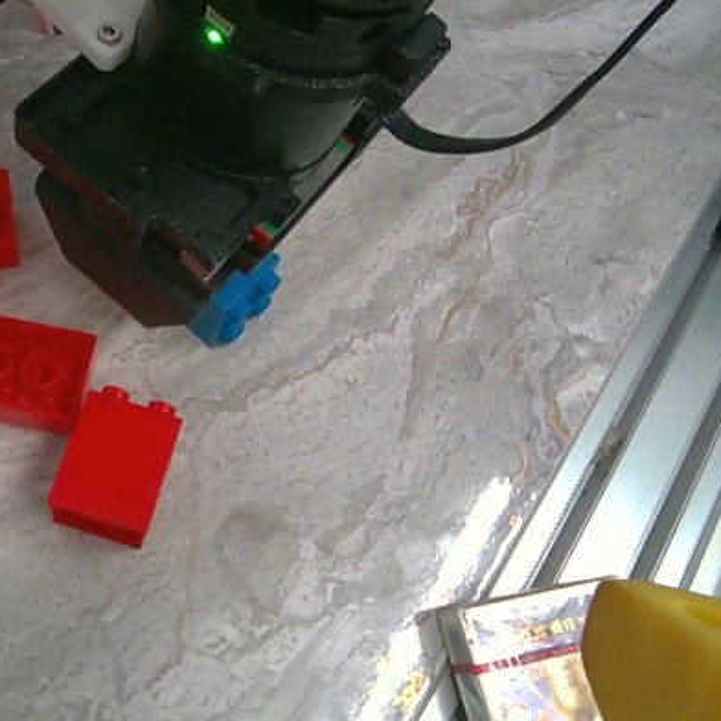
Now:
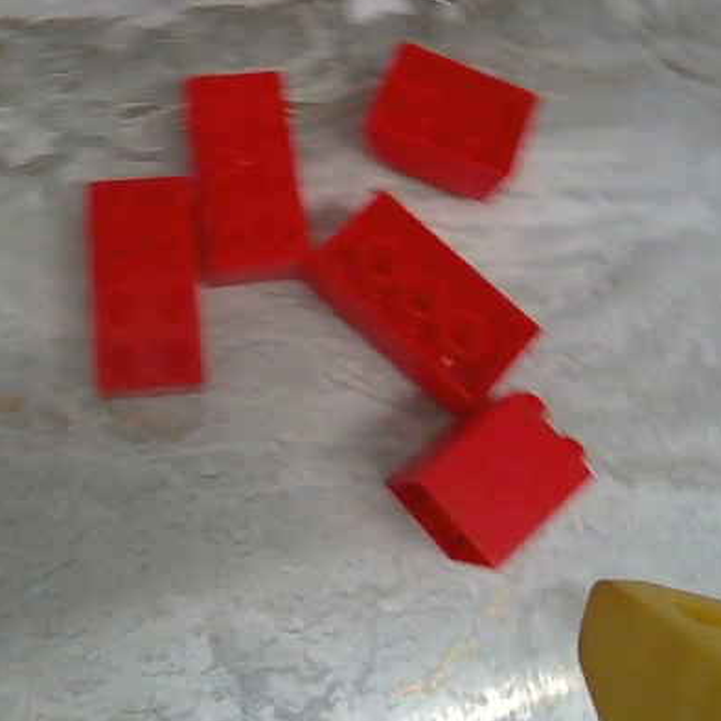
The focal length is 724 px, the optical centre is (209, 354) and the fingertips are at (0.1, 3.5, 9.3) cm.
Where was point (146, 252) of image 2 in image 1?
out of view
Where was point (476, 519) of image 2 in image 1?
[117, 508]
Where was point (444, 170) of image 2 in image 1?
out of view
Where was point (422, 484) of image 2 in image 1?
[60, 507]
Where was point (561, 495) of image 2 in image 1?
[169, 450]
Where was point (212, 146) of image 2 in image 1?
out of view
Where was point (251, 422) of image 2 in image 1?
out of view
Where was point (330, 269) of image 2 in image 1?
out of view
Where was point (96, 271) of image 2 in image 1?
out of view
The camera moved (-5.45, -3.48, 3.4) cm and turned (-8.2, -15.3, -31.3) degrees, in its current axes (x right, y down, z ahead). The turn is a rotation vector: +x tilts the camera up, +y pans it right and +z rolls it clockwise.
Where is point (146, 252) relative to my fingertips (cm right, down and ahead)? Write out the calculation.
In image 1: out of view, so can't triangulate
Depth by eye ≈ 21.3 cm
Right of the camera = (x - centre x) * depth / focal length = (146 - 209) * 21.3 / 724 = -1.9 cm
Down from the camera = (y - centre y) * depth / focal length = (252 - 354) * 21.3 / 724 = -3.0 cm
Offset = (right, down, depth) - fingertips = (-1.9, -3.0, 21.3) - (0.1, 3.5, 9.3) = (-2.0, -6.5, 12.0) cm
If I closed now, would that point be between the fingertips? no
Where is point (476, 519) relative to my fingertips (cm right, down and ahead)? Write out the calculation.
In image 1: (117, 508)
Lens distortion: small
Corrected for the turn = (117, 508) rotated by (8.2, 15.3, 31.3) degrees = (264, 389)
Parallax in x = 264 - 476 = -212 px
Pixels from centre = 264 - 209 = 55 px
Depth = (focal length * move right - pixels from centre * move ahead) / parallax = (724 * (-5.45) - 55 * 3.4) / (-212) = (-3945.8 - 187) / (-212) = -4132.8 / (-212) = 19.5 cm
Right of the camera = (x - centre x) * depth / focal length = (476 - 209) * 19.5 / 724 = 7.2 cm
Down from the camera = (y - centre y) * depth / focal length = (519 - 354) * 19.5 / 724 = 4.4 cm
Offset = (right, down, depth) - fingertips = (7.2, 4.4, 19.5) - (0.1, 3.5, 9.3) = (7.1, 0.9, 10.2) cm
If I closed now, would that point be between the fingertips? no
